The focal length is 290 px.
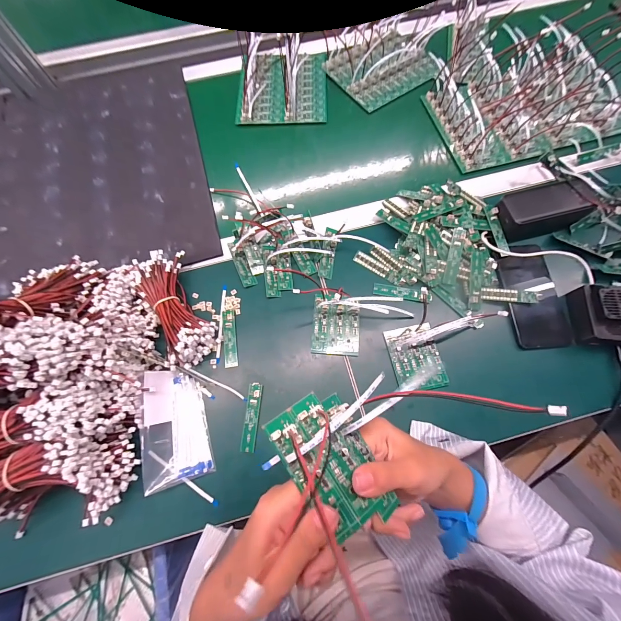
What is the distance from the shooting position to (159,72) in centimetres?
59.7

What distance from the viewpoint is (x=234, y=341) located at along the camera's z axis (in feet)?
1.371

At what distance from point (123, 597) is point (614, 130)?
122.8 centimetres

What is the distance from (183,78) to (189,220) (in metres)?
0.346

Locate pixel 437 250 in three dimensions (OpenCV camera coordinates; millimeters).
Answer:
(183, -86, 421)

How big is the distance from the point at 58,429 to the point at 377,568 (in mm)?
417

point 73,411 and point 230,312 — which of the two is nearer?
point 73,411

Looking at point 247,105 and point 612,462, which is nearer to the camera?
point 247,105

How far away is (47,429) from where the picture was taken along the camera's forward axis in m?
0.298

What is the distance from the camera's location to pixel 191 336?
0.374m

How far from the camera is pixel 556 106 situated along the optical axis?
0.492 metres

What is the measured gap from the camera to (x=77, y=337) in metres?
0.310

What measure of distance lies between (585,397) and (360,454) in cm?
35.1

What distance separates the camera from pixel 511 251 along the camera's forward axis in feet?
1.437

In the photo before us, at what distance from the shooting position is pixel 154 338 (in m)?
0.418

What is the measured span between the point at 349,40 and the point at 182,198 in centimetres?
44.4

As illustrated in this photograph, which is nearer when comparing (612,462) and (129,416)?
(129,416)

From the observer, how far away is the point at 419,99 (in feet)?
1.824

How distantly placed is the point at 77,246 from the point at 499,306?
65.3 centimetres

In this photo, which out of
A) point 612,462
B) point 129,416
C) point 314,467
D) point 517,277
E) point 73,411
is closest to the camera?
point 314,467

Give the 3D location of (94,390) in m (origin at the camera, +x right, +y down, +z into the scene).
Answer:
(-0.246, 0.091, 0.332)

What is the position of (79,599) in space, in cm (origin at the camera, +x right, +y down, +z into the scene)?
(-44.6, 55.7, 56.3)

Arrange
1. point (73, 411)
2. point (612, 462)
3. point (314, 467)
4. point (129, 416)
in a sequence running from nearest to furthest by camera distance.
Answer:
point (314, 467)
point (73, 411)
point (129, 416)
point (612, 462)
